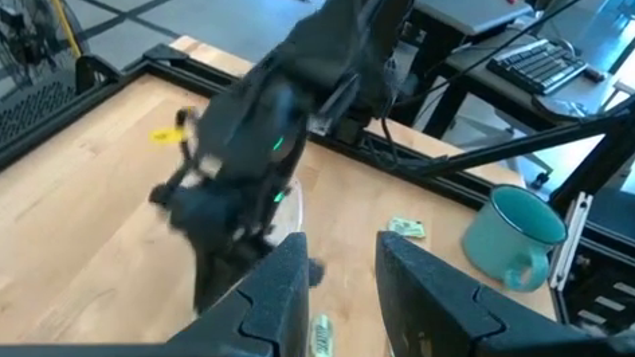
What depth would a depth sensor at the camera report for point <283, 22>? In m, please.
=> 3.23 metres
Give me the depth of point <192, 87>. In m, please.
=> 0.73 metres
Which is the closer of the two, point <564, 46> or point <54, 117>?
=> Point <54, 117>
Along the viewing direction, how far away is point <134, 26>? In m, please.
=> 2.53 metres
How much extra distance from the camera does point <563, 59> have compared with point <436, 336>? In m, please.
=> 1.20 metres
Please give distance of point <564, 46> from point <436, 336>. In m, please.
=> 1.57 metres
